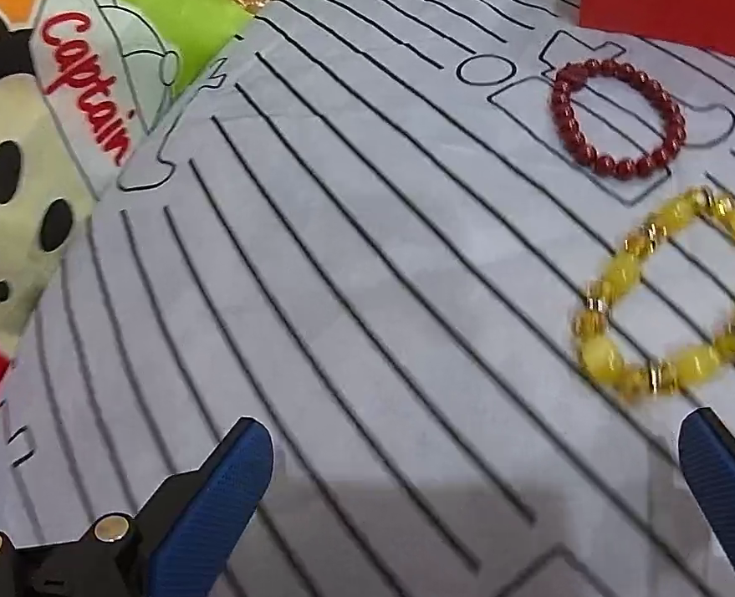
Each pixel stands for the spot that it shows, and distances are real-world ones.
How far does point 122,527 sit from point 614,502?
110 millimetres

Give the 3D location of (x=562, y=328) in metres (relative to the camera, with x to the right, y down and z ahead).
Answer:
(0.055, 0.009, 0.139)

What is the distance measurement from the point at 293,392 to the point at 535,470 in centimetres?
7.1

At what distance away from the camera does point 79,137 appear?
0.21m

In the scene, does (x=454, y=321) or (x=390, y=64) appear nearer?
(x=454, y=321)

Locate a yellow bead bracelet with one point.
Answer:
(676,294)

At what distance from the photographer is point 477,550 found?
11.5 centimetres

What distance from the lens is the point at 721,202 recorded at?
5.69 inches

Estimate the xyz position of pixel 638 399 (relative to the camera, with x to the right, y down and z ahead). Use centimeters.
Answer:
(7.2, 2.8, 12.3)

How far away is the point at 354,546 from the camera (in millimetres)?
122

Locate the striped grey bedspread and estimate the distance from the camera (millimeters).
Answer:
[346, 311], 158 millimeters

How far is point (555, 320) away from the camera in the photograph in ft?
0.46

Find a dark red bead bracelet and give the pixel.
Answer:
(618, 129)

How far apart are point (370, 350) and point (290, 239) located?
0.05 metres

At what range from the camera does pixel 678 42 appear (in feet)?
0.63

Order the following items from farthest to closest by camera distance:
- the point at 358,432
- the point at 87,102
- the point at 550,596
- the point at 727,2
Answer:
the point at 87,102 > the point at 727,2 > the point at 358,432 > the point at 550,596

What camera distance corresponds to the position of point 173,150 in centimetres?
21.9

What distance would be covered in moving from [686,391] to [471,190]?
0.10 meters

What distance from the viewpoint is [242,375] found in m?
0.15

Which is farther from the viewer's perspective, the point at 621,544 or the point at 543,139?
the point at 543,139
